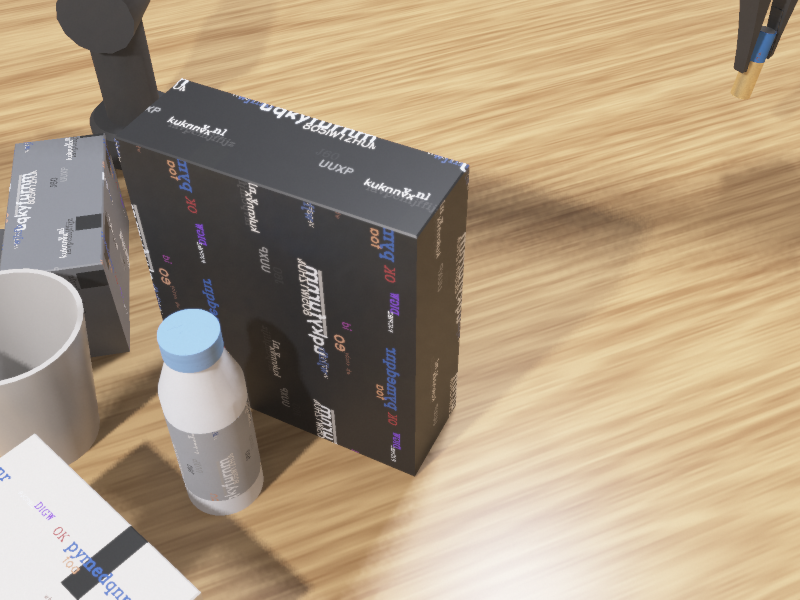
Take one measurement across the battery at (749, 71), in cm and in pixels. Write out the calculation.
Physical size ~ 5.1 cm
Edge pixels: (738, 97), (768, 27)
Size in the image = sqrt((768 - 738)**2 + (97 - 27)**2) = 76 px
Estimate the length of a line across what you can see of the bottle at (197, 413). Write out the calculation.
Physical size ~ 4.2 cm
Edge pixels: (166, 422), (248, 401)
Size in the image = sqrt((248 - 166)**2 + (422 - 401)**2) = 85 px
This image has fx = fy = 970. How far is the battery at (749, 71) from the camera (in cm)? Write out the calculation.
Depth = focal length * physical size / size in the image = 970 * 5.1 / 76 = 65.1 cm
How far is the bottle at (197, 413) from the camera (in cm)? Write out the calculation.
Depth = focal length * physical size / size in the image = 970 * 4.2 / 85 = 47.9 cm
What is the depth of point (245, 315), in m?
0.527
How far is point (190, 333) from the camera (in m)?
0.462
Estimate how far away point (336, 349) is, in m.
0.509
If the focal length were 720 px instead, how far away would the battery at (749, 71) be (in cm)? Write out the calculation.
Depth = focal length * physical size / size in the image = 720 * 5.1 / 76 = 48.3 cm
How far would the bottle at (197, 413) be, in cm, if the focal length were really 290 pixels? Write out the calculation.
Depth = focal length * physical size / size in the image = 290 * 4.2 / 85 = 14.3 cm
